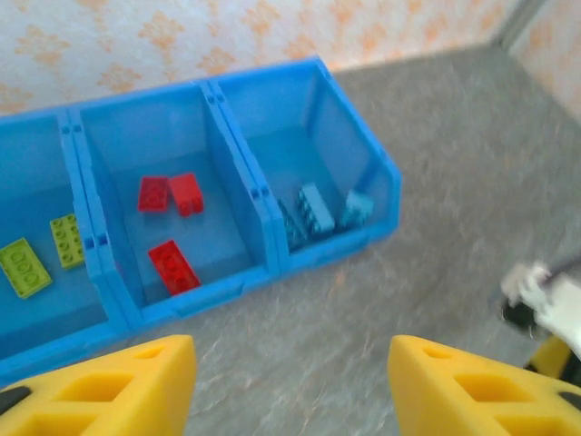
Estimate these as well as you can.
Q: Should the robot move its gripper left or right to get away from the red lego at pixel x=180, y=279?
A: right
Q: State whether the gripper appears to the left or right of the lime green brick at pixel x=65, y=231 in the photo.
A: right
